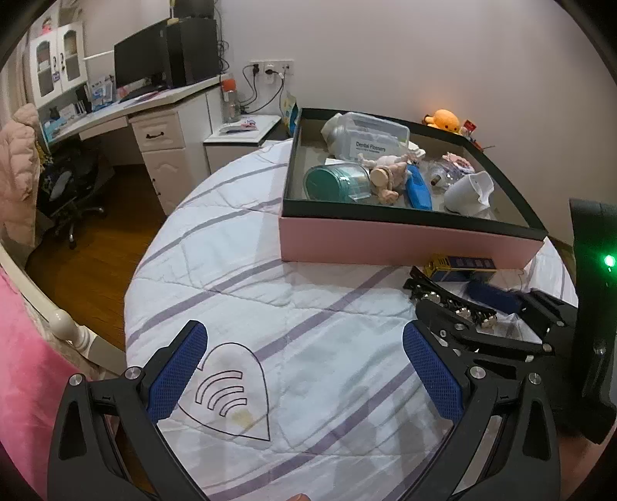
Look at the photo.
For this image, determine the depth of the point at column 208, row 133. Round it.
roughly 103 centimeters
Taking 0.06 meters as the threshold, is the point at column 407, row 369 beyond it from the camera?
yes
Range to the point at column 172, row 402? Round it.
roughly 7 centimeters
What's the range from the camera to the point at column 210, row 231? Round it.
roughly 21 centimeters
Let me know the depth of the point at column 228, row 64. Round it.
roughly 98 centimeters
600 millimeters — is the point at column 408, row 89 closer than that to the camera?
no
